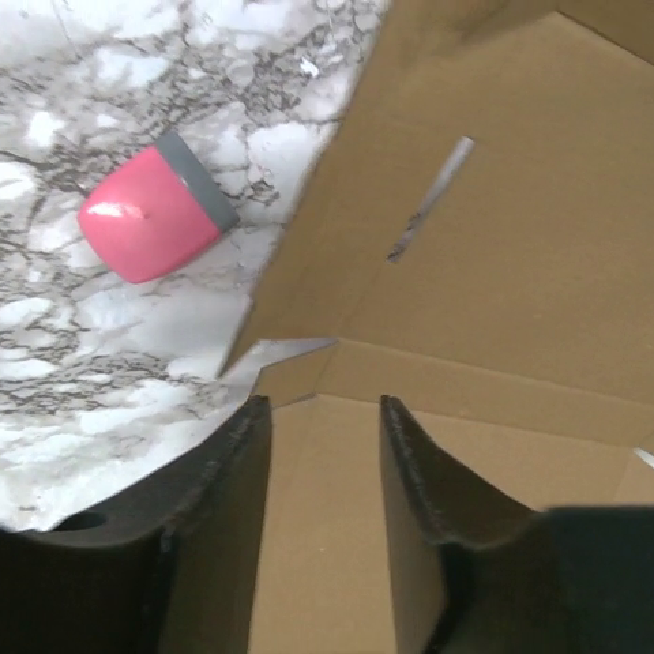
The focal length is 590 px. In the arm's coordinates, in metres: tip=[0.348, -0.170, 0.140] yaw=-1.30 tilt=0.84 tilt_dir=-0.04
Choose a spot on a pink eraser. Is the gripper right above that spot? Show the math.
Pink eraser: at (157, 211)
Where the gripper would land: (243, 355)
Offset right in the image: about -0.036 m
Offset up in the image: about 0.059 m
Image right, in the arm's axes = (cos(yaw), sin(yaw)) = (cos(-1.30), sin(-1.30)) = (0.267, -0.964)
Image up, in the arm's axes = (-sin(yaw), cos(yaw)) = (0.964, 0.267)
Move = offset right * image right + offset up * image up = -0.036 * (0.267, -0.964) + 0.059 * (0.964, 0.267) = (0.047, 0.050) m
New position = tip + move = (0.348, -0.170) + (0.047, 0.050) = (0.395, -0.120) m
Distance to move = sqrt(0.047^2 + 0.050^2) = 0.069 m
Lined up (within 0.02 m)? 0.069 >= 0.02, so no
